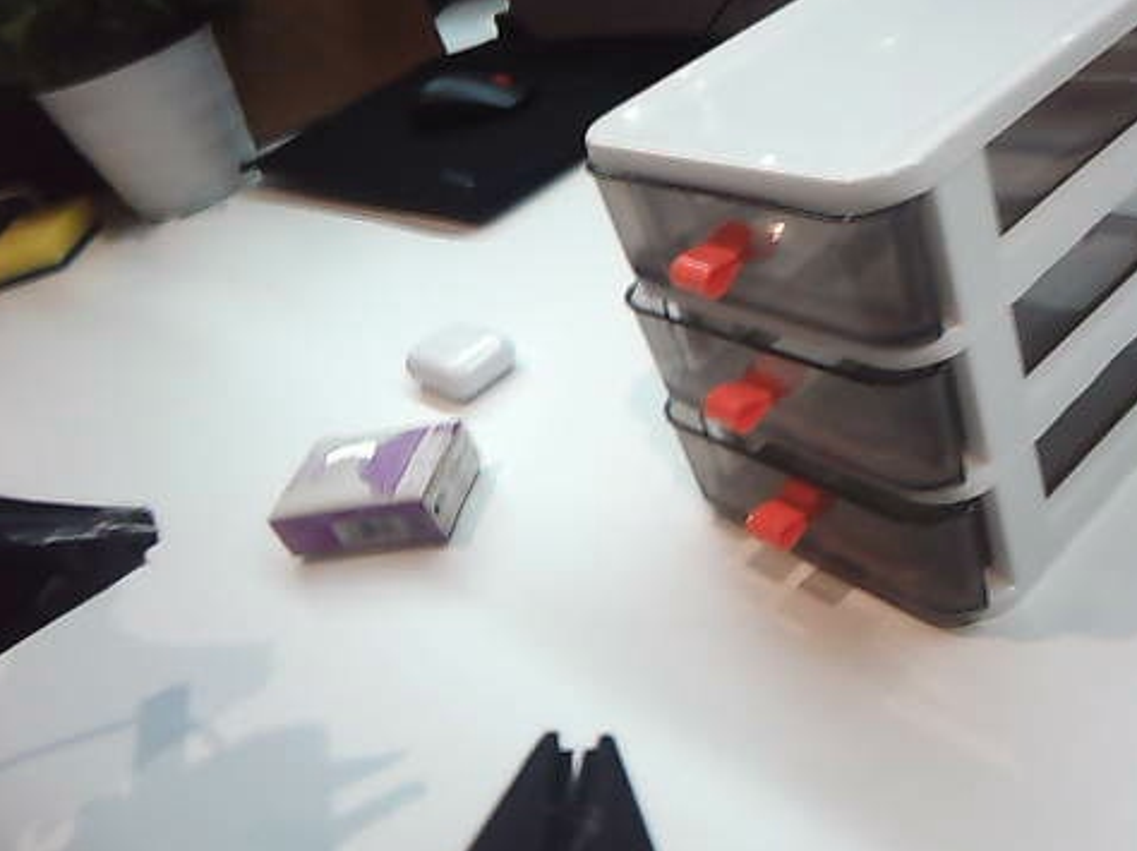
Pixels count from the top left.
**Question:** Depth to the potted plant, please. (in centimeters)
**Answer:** 91.4

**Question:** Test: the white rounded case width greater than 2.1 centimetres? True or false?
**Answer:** true

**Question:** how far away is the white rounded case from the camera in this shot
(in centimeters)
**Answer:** 54.4

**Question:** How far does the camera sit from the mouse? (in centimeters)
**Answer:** 85.7

